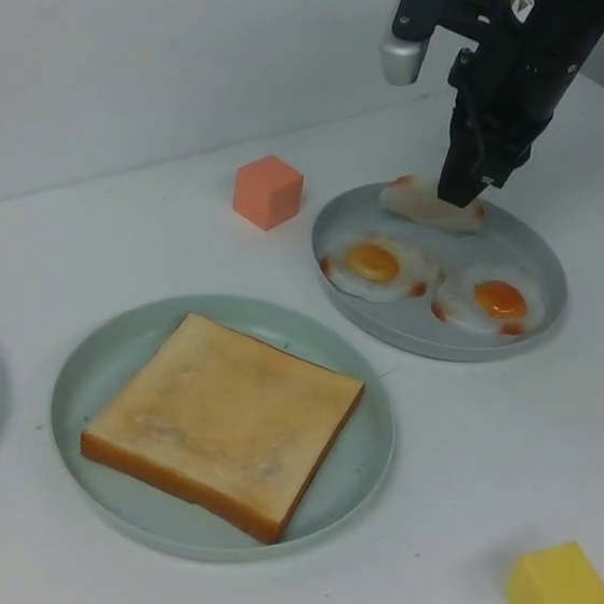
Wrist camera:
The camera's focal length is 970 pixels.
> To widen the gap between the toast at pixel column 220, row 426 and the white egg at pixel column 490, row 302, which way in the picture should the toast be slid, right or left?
Left
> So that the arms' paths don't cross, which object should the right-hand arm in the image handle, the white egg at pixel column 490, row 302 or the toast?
The white egg
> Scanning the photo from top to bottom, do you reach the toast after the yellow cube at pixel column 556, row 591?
No
